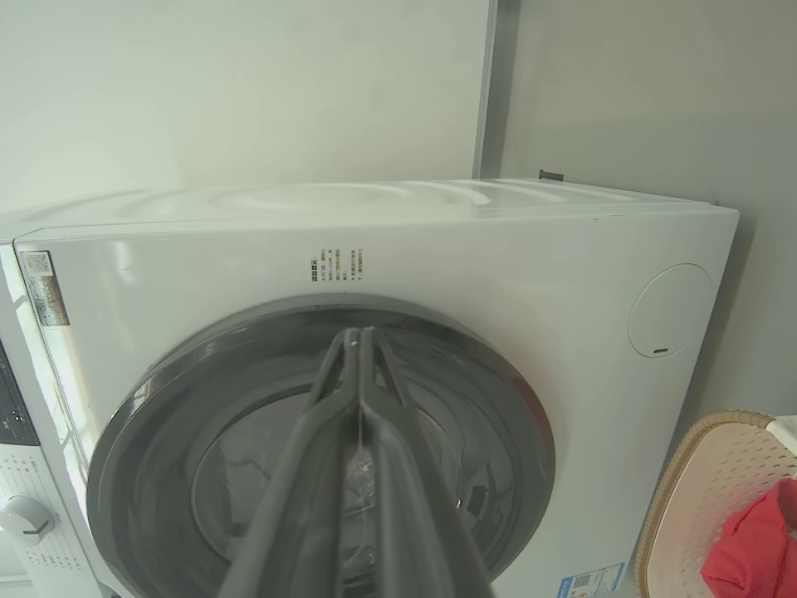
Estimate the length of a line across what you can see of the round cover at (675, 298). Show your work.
Physical size ~ 11.2 cm
Endpoints: (656, 357), (687, 263)
Apparent size = sqrt((687 - 656)**2 + (357 - 263)**2) = 99 px
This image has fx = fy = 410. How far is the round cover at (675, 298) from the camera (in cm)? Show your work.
Distance = focal length * physical size / apparent size = 410 * 11.2 / 99 = 46.4 cm
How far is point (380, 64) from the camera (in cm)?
83.1
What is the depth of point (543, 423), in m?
0.444
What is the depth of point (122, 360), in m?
0.386
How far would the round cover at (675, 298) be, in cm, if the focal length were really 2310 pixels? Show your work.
Distance = focal length * physical size / apparent size = 2310 * 11.2 / 99 = 261.3 cm
